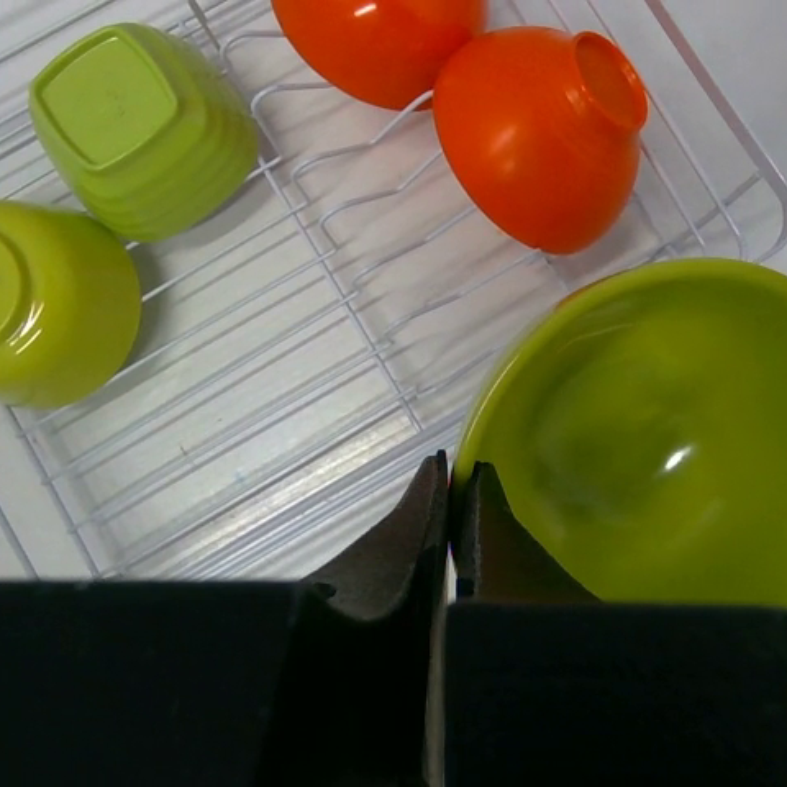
**Question:** Judging by the image, how wide do you think the orange bowl @ (538, 107) is? Roughly is fine. Write numbers in words.
**Answer:** ninety-two millimetres

**Question:** Estimate how far from the lens the orange bowl @ (538, 107) is. Roughly is fine. Write numbers in words.
**Answer:** two hundred sixty-four millimetres

**Question:** Who's closer to the camera, the lime bowl @ (681, 433) or the rack?
**Answer:** the lime bowl

